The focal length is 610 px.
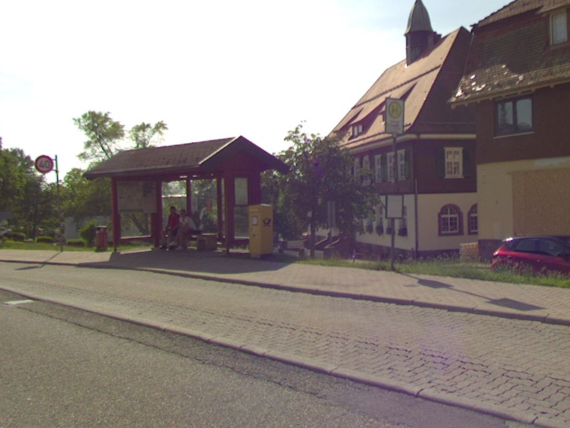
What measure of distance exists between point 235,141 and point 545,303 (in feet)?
34.4

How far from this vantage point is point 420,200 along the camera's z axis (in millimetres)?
38169

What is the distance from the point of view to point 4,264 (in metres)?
18.1

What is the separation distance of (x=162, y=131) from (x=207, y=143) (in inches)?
2474

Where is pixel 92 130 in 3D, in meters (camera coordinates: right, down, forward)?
(-21.78, -9.26, 71.93)

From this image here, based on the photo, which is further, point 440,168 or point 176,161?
point 440,168

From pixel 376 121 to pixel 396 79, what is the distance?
277 inches

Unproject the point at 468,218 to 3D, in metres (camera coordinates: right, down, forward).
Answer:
(11.81, 0.27, 38.83)

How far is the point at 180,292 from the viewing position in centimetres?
1074

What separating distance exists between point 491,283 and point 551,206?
624 inches

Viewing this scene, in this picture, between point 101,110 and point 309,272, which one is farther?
point 101,110

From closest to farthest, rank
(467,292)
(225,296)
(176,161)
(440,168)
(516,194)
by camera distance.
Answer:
(467,292)
(225,296)
(176,161)
(516,194)
(440,168)

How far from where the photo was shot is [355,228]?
3609 centimetres

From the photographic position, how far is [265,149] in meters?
17.7

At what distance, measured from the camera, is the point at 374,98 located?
182ft

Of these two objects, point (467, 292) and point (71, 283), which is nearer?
point (467, 292)

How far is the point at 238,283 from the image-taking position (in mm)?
11692

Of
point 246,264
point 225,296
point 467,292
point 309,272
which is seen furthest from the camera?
point 246,264

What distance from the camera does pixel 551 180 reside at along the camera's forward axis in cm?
2367

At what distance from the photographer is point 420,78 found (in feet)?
150

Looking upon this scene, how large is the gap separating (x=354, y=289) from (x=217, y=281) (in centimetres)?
332

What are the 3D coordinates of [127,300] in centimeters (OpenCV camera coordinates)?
(-258, 137, 1038)

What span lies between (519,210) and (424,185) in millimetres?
13114
